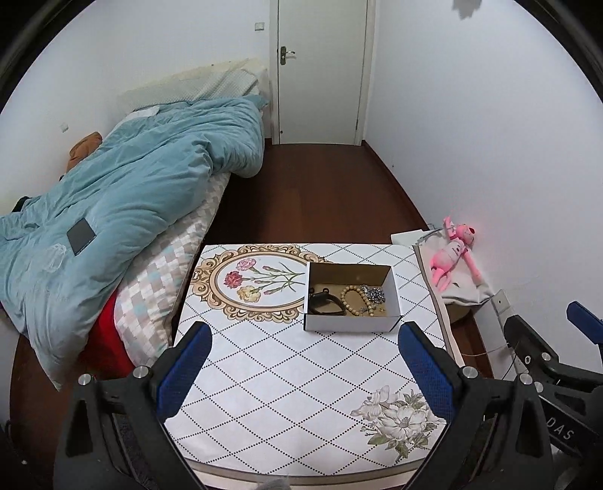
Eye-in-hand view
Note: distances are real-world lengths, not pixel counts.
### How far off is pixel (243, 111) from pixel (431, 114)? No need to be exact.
1.14 m.

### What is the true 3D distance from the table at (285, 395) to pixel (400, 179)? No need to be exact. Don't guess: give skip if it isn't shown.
1.57 m.

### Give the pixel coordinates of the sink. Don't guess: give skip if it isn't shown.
skip

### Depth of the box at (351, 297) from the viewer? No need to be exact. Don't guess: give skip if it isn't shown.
0.48 m.

